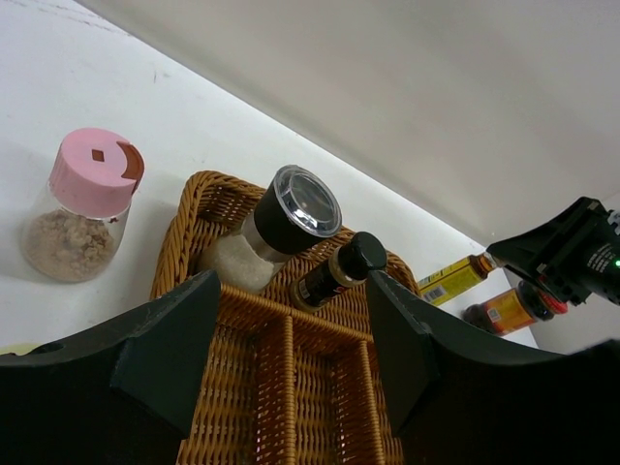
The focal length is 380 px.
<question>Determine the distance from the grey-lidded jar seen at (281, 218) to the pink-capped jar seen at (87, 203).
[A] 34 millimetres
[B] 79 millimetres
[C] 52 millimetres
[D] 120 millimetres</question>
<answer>[D]</answer>
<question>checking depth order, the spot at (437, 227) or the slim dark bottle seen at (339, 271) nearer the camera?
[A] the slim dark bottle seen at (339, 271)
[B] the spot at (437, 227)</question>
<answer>[A]</answer>
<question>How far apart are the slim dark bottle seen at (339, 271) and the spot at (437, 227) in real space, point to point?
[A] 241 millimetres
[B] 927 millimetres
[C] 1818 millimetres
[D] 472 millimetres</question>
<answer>[D]</answer>
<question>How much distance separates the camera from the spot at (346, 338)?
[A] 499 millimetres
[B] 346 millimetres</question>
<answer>[B]</answer>
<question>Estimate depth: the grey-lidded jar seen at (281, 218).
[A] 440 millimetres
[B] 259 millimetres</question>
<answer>[B]</answer>
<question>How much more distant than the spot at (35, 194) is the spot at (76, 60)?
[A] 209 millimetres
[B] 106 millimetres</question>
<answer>[B]</answer>
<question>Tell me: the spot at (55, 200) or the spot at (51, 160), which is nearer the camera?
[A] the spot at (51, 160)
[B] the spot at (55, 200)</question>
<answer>[B]</answer>
